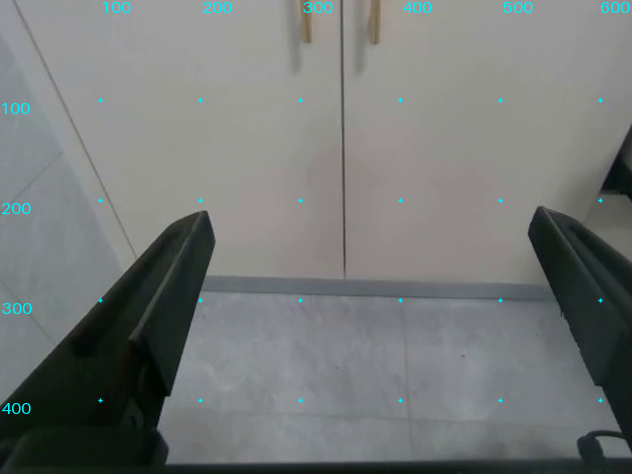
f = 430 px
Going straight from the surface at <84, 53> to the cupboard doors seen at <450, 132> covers 0.521 m.
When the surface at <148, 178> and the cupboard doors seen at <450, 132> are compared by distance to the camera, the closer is the cupboard doors seen at <450, 132>.
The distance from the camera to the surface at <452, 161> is 0.658 m.
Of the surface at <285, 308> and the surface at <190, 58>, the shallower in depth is the surface at <190, 58>.
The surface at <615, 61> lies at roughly 0.532 m from the camera.
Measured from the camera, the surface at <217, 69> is 0.592 m away.
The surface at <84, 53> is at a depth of 0.592 m.
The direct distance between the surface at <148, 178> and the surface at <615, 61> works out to 0.712 m.
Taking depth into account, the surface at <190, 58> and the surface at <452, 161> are 0.407 m apart.
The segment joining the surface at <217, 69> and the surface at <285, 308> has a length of 0.538 m.
